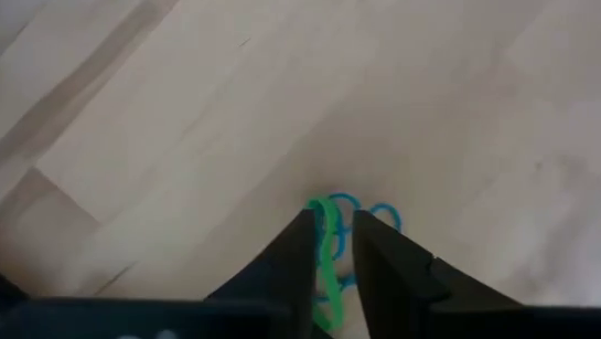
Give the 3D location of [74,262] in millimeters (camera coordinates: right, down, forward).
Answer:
(-123, 50, 189)

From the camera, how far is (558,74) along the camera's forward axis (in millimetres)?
197

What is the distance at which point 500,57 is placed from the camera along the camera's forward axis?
0.633ft

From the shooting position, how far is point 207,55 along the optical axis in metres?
0.181

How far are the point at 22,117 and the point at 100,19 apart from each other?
0.065m

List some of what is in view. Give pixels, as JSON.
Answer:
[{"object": "green rubber band", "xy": [322, 257]}]

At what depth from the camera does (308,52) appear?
18.5cm

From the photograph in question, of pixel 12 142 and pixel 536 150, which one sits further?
pixel 536 150

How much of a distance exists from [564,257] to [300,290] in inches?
8.46

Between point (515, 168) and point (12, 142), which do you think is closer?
point (12, 142)

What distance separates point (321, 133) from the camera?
0.191 meters

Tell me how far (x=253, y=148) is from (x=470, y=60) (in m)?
0.125

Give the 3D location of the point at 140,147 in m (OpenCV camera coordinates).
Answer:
(-0.084, -0.012, 0.184)

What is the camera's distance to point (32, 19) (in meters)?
0.172

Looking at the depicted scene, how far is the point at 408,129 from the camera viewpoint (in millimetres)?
194

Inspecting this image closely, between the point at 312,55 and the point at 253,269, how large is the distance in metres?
0.142

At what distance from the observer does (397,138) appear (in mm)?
194
